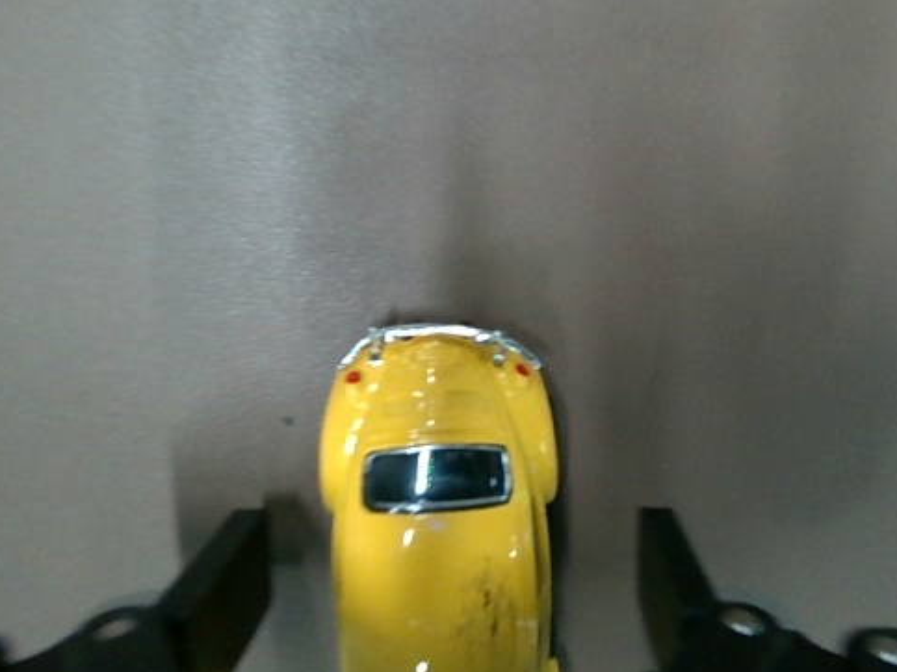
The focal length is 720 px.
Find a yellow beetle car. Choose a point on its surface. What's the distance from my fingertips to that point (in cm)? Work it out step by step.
Where the fingertips would meet: at (454, 530), depth ≈ 16.4 cm
Yellow beetle car: at (439, 435), depth ≈ 12.2 cm
Forward = object depth - fingertip depth = 12.2 - 16.4 = -4.2 cm
Right of the fingertips ≈ 0.0 cm
Down from the fingertips ≈ -3.2 cm
Distance = sqrt(forward^2 + right^2 + down^2) = sqrt((-4.2)^2 + 0.0^2 + (-3.2)^2) = 5.3 cm
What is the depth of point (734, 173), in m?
0.152
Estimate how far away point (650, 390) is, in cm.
15.7
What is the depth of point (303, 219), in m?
0.149
